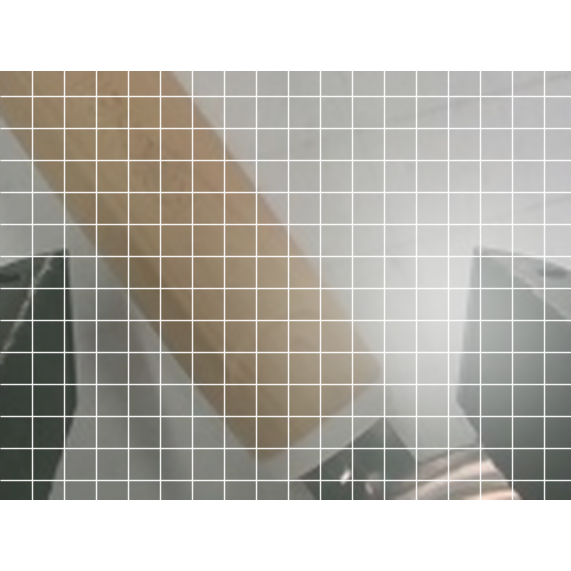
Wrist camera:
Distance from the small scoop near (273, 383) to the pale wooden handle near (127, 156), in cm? 3.5
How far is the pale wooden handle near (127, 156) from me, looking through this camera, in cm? 9.7
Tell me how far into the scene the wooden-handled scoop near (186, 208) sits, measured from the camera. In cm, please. 9.7
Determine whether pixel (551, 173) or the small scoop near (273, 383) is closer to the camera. small scoop near (273, 383)
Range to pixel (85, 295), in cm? 11.1
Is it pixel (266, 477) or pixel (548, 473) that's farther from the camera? pixel (266, 477)
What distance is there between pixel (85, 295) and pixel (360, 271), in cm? 4.2
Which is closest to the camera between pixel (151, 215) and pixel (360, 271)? pixel (151, 215)
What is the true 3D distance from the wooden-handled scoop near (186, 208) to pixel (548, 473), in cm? 5.1
